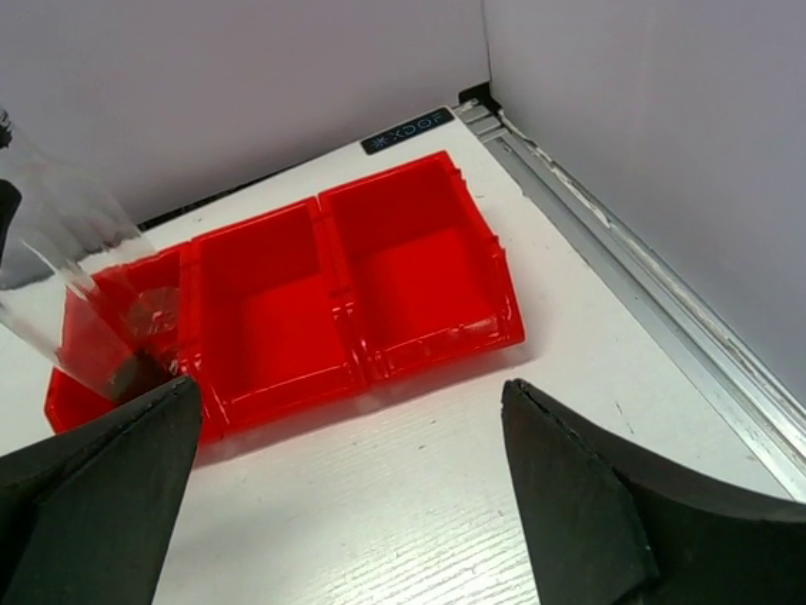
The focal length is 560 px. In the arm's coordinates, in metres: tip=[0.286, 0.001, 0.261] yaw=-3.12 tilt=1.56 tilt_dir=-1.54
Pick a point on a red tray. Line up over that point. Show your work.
Red tray: pixel (353, 288)
Going straight down, the gripper lands at: (472, 604)
Offset right in the picture ≈ -0.059 m
Offset up in the picture ≈ 0.202 m
Picture right, in the arm's axes = (cos(yaw), sin(yaw)) = (cos(-3.12), sin(-3.12)) = (-1.000, -0.022)
Picture up, in the arm's axes = (-sin(yaw), cos(yaw)) = (0.022, -1.000)
Move = offset right · picture right + offset up · picture up = -0.059 · (-1.000, -0.022) + 0.202 · (0.022, -1.000) = (0.063, -0.201) m
New position = tip + move = (0.286, 0.001) + (0.063, -0.201) = (0.349, -0.200) m
Length of the move = √(0.063² + (-0.201)²) = 0.211 m
Lined up to begin with (within 0.02 m)? 0.211 ≥ 0.02, so no
